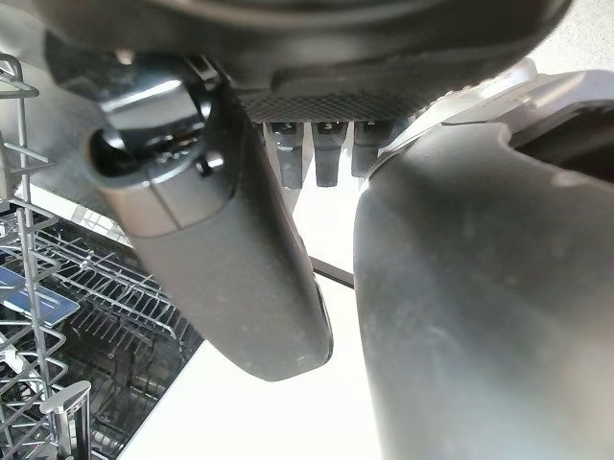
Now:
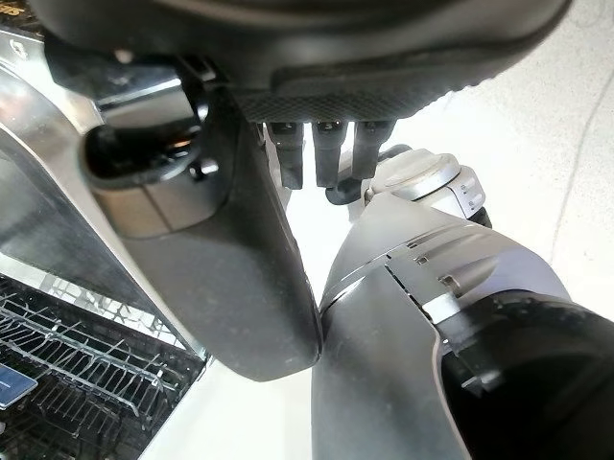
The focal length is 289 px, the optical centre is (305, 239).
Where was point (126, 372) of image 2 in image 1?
[159, 301]
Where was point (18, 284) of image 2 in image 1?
[49, 214]
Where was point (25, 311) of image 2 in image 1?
[58, 241]
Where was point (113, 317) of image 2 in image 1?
hidden
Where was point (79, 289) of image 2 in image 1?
[110, 222]
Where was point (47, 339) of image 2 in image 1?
[82, 268]
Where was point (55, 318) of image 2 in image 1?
[88, 249]
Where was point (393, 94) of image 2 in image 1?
on the gripper
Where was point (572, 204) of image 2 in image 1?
out of view
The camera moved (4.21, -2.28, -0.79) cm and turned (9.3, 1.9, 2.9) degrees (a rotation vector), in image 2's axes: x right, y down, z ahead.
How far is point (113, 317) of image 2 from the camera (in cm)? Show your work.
In image 1: hidden, so can't triangulate
Depth ≈ 66.0 cm
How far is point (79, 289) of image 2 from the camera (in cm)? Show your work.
In image 1: (110, 222)
Lens distortion: small
Without the rotation = (110, 222) rotated by (-9.3, -1.9, -2.9) degrees = (95, 280)
Disparity in x = 95 - 79 = 16 px
Pixels from centre = 95 - 305 = -210 px
Depth = (focal length * move right - pixels from centre * move ahead) / disparity = (289 * 4.21 - (-210) * (-0.79)) / 16 = (1216.69 - 165.9) / 16 = 1050.79 / 16 = 65.7 cm
